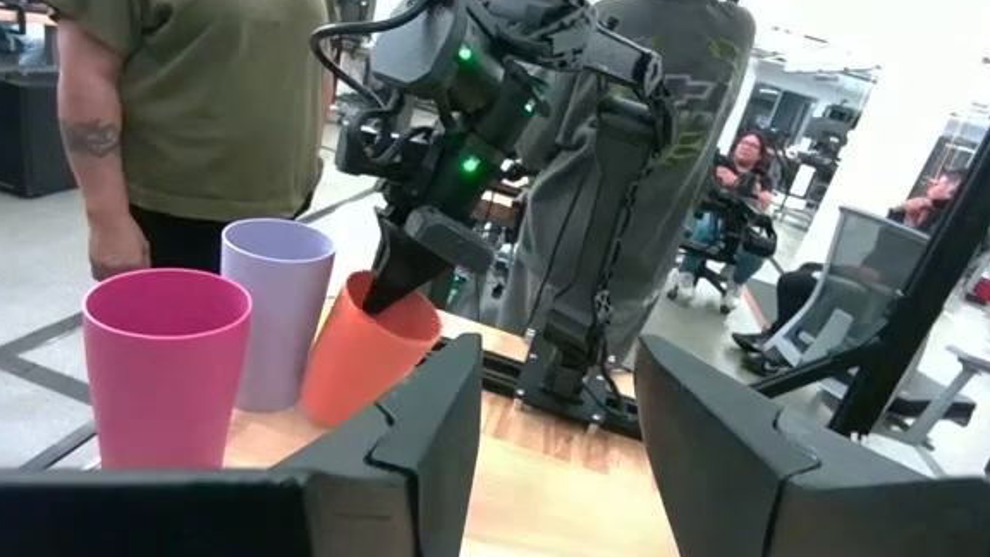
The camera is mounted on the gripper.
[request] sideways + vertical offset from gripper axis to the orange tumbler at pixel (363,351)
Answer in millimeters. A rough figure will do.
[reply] 114mm left, then 126mm down
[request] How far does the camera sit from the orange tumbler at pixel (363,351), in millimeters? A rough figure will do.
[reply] Approximately 374mm
